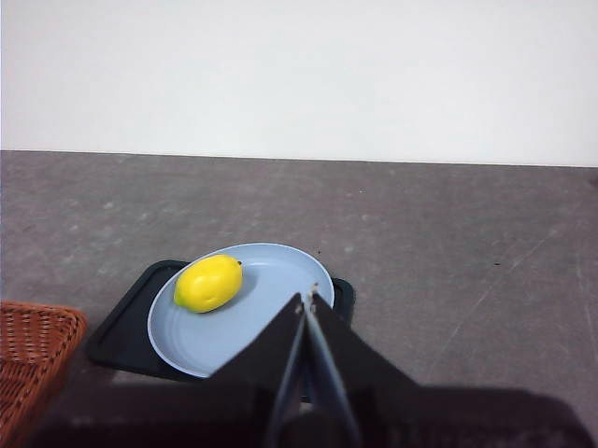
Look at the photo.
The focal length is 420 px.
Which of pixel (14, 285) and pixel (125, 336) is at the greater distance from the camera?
pixel (14, 285)
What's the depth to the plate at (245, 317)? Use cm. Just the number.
46.3
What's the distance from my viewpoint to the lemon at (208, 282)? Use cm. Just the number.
44.8
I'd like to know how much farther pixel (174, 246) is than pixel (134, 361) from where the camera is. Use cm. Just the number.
16.8
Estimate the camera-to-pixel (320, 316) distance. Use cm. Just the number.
11.0
